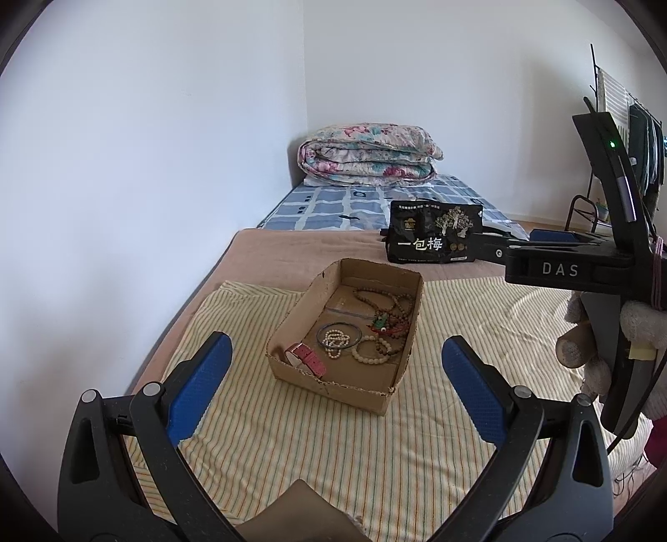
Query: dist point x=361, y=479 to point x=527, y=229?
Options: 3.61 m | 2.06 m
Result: 2.06 m
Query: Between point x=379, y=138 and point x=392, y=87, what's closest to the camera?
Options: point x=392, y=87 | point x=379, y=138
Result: point x=379, y=138
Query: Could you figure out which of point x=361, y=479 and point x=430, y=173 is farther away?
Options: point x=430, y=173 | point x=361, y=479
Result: point x=430, y=173
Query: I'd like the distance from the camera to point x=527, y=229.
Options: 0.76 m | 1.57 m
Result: 1.57 m
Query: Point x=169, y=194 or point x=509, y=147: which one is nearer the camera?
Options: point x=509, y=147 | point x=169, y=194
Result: point x=169, y=194
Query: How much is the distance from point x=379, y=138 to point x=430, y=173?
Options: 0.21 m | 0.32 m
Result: 0.32 m
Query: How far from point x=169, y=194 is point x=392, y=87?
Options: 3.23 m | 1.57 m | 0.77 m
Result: 1.57 m
